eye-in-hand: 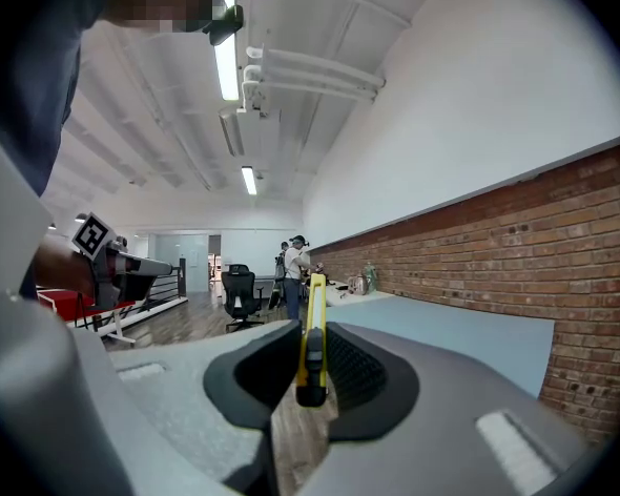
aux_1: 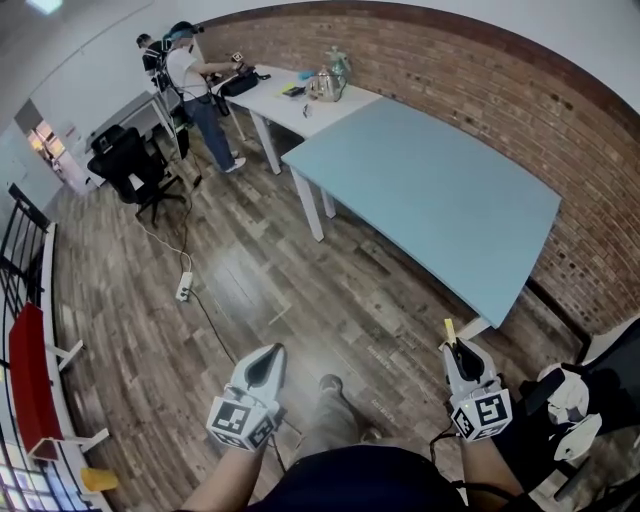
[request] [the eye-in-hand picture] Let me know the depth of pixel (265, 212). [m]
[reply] About 4.3 metres
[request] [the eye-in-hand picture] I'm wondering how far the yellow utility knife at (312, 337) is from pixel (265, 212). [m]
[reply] About 4.5 metres
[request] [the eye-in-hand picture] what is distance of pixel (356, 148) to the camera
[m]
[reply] About 1.6 metres
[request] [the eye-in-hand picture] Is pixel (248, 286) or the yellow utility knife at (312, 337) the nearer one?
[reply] The yellow utility knife at (312, 337)
